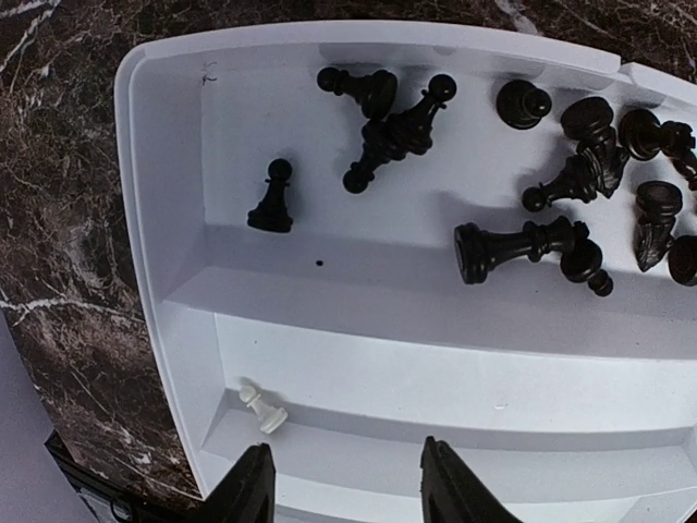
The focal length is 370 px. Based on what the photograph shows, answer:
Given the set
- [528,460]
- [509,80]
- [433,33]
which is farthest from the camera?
[528,460]

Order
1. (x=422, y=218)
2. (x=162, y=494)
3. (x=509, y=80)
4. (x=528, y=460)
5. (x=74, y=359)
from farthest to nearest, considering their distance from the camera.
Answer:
(x=162, y=494)
(x=74, y=359)
(x=528, y=460)
(x=422, y=218)
(x=509, y=80)

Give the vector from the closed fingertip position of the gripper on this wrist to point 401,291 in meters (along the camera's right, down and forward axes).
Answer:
(0.019, -0.044, 0.037)

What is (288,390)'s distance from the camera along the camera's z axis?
0.163 metres

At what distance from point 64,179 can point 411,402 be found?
0.663 ft

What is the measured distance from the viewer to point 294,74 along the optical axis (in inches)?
4.43

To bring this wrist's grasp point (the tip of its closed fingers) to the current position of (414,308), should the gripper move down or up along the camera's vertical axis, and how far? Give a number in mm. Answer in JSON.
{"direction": "up", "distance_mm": 39}

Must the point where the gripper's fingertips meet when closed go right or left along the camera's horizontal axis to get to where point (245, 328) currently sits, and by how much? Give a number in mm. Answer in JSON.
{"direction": "left", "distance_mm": 43}

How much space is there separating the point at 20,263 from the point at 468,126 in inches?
10.78

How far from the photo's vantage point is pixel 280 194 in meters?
0.124

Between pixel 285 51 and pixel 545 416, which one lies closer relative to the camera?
pixel 285 51

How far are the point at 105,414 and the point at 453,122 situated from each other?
0.286 m

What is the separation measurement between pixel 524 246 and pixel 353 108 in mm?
70

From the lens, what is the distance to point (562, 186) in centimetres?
10.0

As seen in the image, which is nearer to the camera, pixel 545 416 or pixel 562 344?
pixel 562 344

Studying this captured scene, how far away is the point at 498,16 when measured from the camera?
0.095 m

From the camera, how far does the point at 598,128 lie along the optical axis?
0.088m

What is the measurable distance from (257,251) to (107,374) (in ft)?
0.509

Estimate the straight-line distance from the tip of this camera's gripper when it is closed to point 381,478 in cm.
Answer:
6.7

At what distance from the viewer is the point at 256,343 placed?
6.19 inches

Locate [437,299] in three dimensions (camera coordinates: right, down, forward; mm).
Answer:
(33, 12, 123)

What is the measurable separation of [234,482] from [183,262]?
84mm

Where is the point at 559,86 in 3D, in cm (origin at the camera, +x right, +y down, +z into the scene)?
(6.8, -5.4, 9.2)

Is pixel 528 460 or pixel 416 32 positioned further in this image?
pixel 528 460

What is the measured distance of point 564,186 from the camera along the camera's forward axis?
10.0 centimetres

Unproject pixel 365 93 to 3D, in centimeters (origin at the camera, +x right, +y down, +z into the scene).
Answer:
(0.8, -4.9, 10.1)

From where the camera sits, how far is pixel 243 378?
16.7 cm
